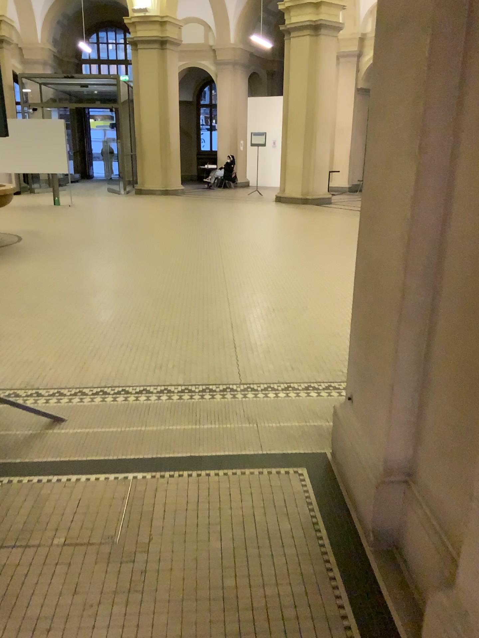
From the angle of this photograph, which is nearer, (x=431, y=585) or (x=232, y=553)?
(x=431, y=585)

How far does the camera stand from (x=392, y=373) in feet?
5.89

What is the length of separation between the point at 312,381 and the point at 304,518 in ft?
4.17

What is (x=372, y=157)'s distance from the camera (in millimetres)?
1965

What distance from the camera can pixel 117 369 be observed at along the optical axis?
3.44 meters

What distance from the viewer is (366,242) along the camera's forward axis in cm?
204

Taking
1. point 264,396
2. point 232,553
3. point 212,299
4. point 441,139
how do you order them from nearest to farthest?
1. point 441,139
2. point 232,553
3. point 264,396
4. point 212,299

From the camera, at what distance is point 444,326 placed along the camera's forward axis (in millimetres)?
1603

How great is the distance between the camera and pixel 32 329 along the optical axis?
4.11m

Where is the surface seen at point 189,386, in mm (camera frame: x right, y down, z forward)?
(-296, 451, 3215)

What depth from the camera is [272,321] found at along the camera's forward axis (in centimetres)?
433

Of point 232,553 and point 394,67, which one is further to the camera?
point 232,553

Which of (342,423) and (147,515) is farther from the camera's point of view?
(342,423)

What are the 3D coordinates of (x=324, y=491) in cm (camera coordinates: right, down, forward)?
(36, 76, 224)

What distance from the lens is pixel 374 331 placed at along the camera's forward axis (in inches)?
78.1

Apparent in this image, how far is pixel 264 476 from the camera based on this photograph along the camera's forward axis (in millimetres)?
2336

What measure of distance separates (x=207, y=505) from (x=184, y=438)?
541 millimetres

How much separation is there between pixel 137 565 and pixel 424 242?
1.44m

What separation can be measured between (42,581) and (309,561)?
901 millimetres

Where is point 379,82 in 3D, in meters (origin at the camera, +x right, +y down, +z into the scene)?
(0.49, -0.80, 1.84)

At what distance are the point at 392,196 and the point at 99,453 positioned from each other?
5.65 ft

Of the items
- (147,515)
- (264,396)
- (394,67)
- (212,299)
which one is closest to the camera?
(394,67)

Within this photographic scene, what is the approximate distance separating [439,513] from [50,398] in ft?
7.21
